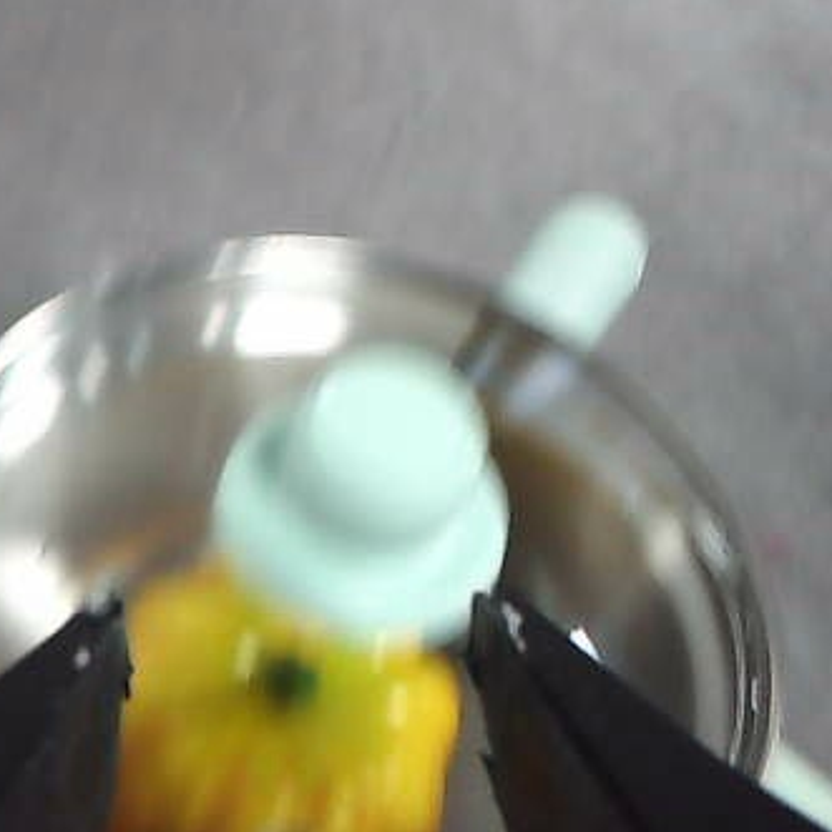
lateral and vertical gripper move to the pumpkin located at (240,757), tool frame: 0.5 inches to the left, 2.7 inches down.
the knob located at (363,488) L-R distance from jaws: 0.3 inches to the right.
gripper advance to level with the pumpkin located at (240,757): 2.4 inches.
